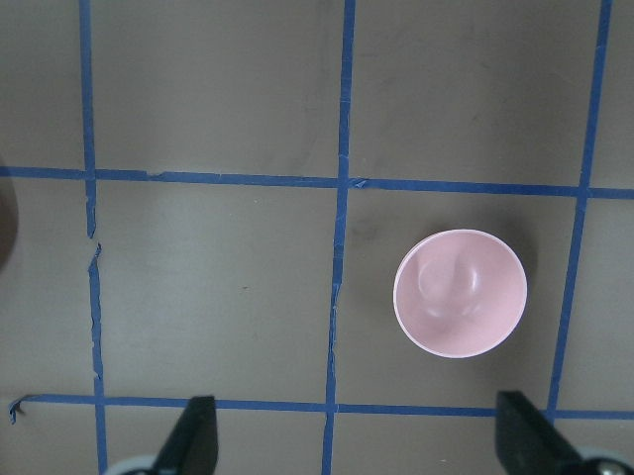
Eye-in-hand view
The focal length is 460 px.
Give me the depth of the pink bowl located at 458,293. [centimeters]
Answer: approx. 46.5 cm
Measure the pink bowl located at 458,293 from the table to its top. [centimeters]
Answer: approx. 5.0 cm
